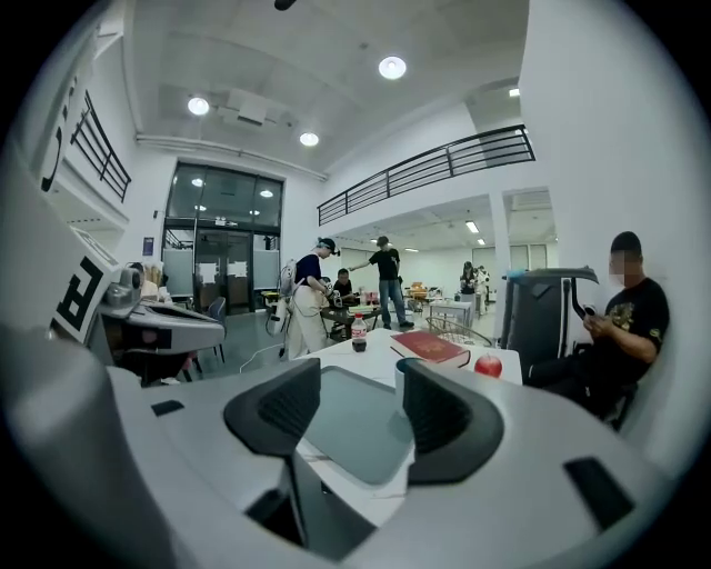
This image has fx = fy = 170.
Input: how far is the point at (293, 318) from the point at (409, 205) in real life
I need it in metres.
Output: Close to 3.02 m.
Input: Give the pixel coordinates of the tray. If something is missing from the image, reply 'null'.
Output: (353, 428)
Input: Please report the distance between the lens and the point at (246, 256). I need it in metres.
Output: Maybe 4.56 m.
